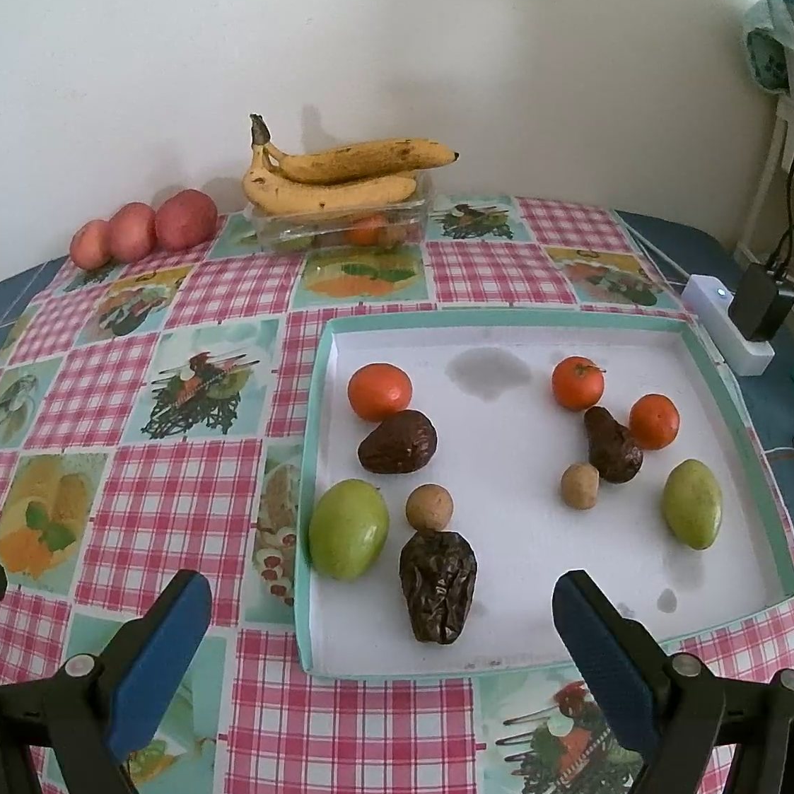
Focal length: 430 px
Prompt: If a wiper moved rightward across the whole photo, which would it pass later, the dark wrinkled avocado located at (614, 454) or the green fruit located at (347, 530)?
Options: the dark wrinkled avocado | the green fruit
Response: the dark wrinkled avocado

Prompt: Scanning the photo from left to right, which object comes up first: the small round brown fruit located at (430, 505) or the dark wrinkled avocado?
Options: the small round brown fruit | the dark wrinkled avocado
Response: the small round brown fruit

